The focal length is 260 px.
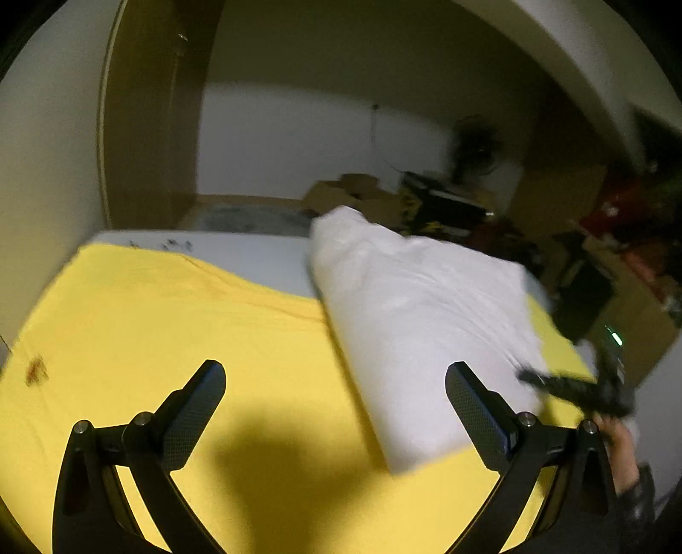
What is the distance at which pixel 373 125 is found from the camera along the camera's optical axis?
4.984 ft

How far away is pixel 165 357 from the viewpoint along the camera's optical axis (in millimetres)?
265

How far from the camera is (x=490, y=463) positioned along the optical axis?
0.062 meters

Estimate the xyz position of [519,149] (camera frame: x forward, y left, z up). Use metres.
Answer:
(1.743, -1.642, 1.251)

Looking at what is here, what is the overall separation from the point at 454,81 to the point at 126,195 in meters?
2.089

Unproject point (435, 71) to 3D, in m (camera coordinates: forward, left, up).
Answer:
(1.300, -0.677, 1.511)

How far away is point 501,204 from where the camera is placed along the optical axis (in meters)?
2.080

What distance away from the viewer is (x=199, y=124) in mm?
1257

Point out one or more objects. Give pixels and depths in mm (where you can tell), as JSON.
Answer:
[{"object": "white table", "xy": [256, 251], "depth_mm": 530}, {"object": "brown door", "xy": [149, 119], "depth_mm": 632}, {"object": "yellow cloth", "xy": [171, 324], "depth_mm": 308}, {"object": "white garment", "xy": [422, 319]}, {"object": "fan", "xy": [475, 145], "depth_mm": 1408}]

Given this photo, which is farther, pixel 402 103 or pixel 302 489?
pixel 402 103

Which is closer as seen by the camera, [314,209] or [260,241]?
[260,241]

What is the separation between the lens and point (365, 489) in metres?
0.207

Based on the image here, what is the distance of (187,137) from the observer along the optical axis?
1116mm

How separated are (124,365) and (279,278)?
307 millimetres

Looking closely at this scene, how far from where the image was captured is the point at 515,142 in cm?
169.9

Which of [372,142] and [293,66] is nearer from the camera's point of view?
[293,66]

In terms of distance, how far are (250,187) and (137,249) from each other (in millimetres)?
1361

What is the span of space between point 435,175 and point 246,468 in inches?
81.37
